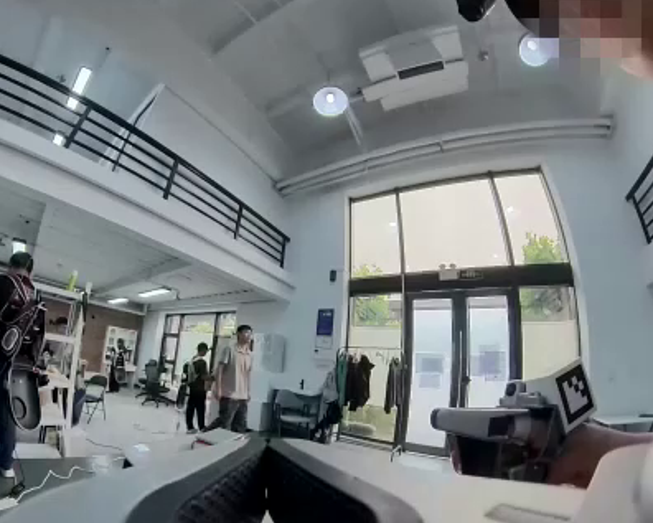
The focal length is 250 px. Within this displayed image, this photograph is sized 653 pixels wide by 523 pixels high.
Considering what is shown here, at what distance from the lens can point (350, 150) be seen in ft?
16.248

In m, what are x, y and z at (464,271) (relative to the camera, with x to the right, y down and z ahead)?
(2.101, 0.088, 3.791)

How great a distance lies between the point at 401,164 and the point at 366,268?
1961 millimetres

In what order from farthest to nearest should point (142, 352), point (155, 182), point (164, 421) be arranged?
point (142, 352)
point (164, 421)
point (155, 182)

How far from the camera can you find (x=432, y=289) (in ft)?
12.764

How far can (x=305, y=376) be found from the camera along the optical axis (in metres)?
3.848

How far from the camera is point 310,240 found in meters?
4.924

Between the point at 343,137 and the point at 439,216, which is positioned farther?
the point at 343,137

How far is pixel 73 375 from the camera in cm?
128.3

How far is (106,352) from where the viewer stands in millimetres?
4439

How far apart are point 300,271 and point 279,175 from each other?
203.3 cm

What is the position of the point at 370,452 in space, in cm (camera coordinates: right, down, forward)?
(74.4, 255.2, 285.6)

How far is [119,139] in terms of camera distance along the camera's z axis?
2.295 meters

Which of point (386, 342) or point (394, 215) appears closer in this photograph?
point (386, 342)

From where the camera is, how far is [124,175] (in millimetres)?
2269

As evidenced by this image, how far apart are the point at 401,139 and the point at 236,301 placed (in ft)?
14.594

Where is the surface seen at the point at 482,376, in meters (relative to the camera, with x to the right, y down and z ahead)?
(2.258, 1.470, 3.136)

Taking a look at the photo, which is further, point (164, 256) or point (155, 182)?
point (164, 256)

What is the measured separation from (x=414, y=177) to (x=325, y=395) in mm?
3956

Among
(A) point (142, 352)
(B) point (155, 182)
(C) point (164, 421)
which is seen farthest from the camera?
(A) point (142, 352)

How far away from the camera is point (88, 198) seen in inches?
66.39

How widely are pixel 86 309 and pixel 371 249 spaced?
4284 mm

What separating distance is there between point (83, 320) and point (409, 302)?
426.2 centimetres
